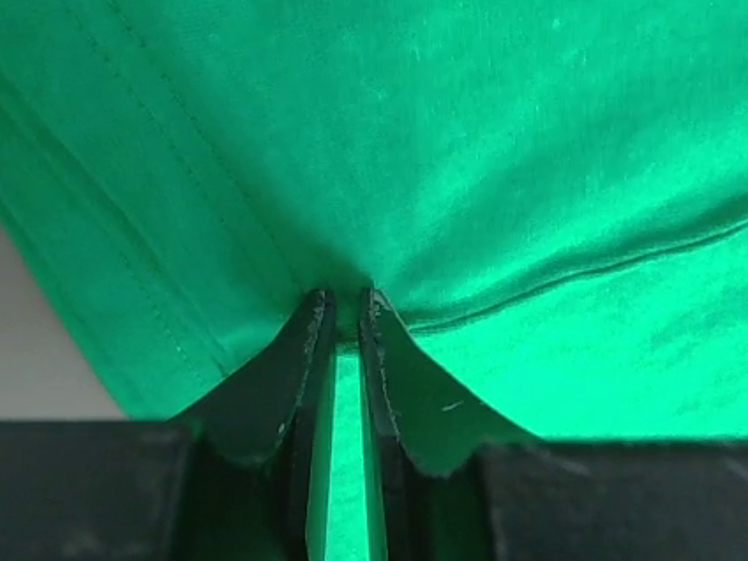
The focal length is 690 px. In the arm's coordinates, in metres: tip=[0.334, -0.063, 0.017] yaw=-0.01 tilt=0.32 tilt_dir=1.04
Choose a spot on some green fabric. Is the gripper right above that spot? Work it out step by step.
Green fabric: pixel (537, 66)
Going straight down, the gripper lands at: (344, 302)
Offset right in the picture ≈ 0.035 m
Offset up in the picture ≈ 0.053 m
Picture right, in the arm's axes = (cos(yaw), sin(yaw)) = (cos(-0.01), sin(-0.01)) = (1.000, -0.010)
Picture up, in the arm's axes = (-sin(yaw), cos(yaw)) = (0.010, 1.000)
Move = offset right × picture right + offset up × picture up = 0.035 × (1.000, -0.010) + 0.053 × (0.010, 1.000) = (0.036, 0.053) m
Goal = tip + move = (0.334, -0.063) + (0.036, 0.053) = (0.370, -0.010) m
Length of the move = √(0.036² + 0.053²) = 0.064 m
Lined up (within 0.02 m)? 0.064 ≥ 0.02, so no
